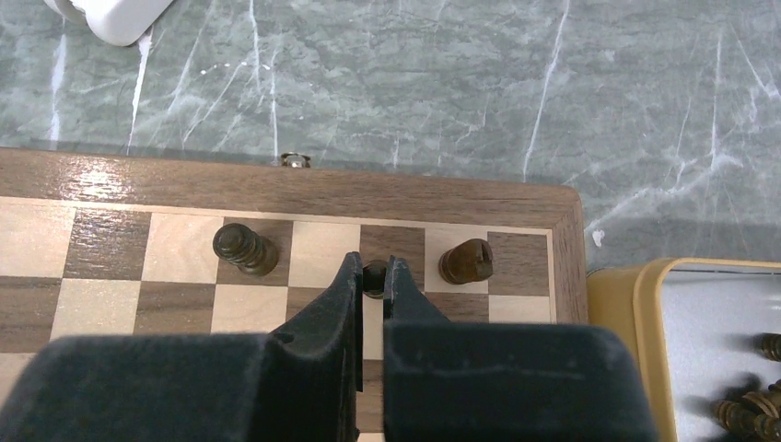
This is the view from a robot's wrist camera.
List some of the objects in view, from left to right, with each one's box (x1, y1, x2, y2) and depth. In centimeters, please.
- wooden chessboard: [0, 149, 587, 441]; 16.9 cm
- yellow storage box: [587, 258, 781, 442]; 22.3 cm

